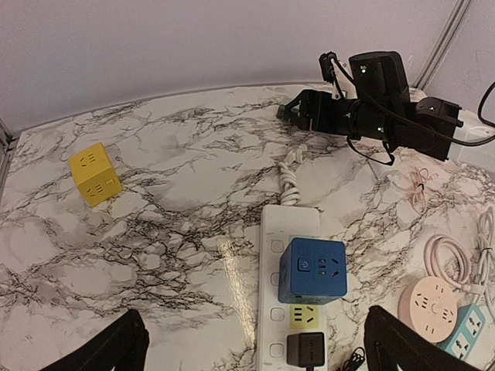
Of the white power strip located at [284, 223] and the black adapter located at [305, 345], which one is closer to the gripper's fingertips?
the black adapter
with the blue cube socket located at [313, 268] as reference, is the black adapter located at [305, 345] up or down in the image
down
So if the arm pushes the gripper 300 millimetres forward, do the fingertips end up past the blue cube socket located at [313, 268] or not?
yep
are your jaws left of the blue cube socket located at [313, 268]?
yep
